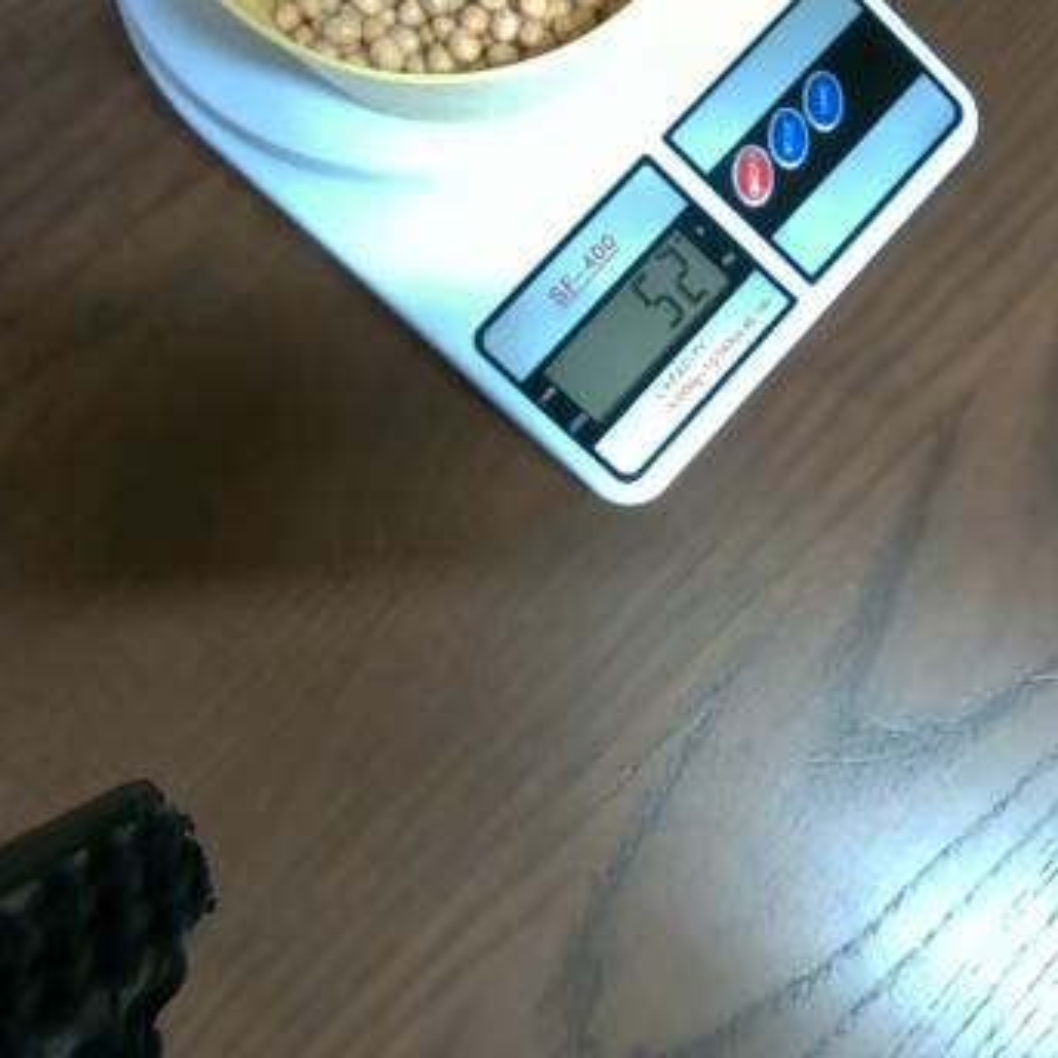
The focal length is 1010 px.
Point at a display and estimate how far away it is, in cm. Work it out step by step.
Location: (649, 316)
Edge pixels: (571, 396), (705, 256)
Span in pixels = √((705 − 571)² + (396 − 256)²) = 194 px
True span ≈ 5.2 cm
Depth = focal length × true span / span in pixels = 1010 × 5.2 / 194 = 27.1 cm
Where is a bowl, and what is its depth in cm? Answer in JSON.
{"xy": [470, 97], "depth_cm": 22.6}
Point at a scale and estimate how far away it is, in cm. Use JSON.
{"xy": [615, 239], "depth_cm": 26.0}
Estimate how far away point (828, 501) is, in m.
0.280
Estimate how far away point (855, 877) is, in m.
0.271
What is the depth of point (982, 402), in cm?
28.6
